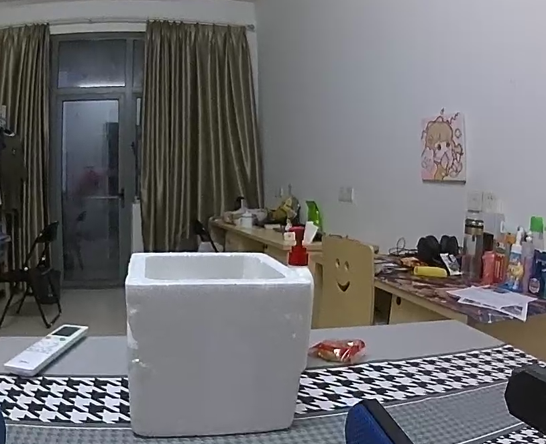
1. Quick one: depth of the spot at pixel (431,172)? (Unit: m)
1.867
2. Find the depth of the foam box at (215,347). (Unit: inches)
14.3
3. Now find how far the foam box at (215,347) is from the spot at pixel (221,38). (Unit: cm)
421.5
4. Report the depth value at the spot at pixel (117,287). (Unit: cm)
392.2
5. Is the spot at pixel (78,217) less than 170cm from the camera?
No.
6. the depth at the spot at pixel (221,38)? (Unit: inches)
158.5
